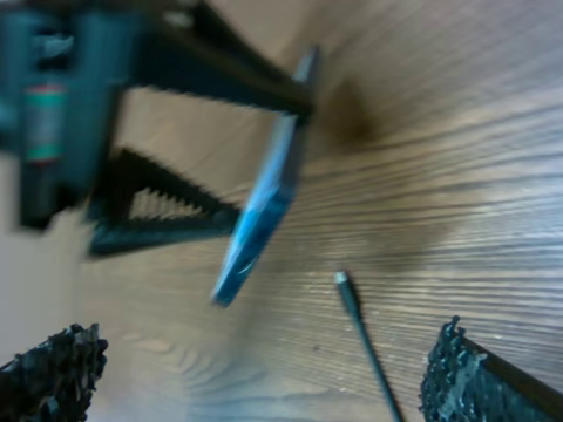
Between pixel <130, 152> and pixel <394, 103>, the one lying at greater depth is pixel <394, 103>.
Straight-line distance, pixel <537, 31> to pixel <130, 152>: 21.2 centimeters.
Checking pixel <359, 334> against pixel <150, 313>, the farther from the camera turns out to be pixel <150, 313>.
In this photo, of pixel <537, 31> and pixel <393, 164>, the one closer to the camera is pixel <537, 31>.
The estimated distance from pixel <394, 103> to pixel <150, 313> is 42.1 centimeters.
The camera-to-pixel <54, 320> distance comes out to 80.5 centimeters.
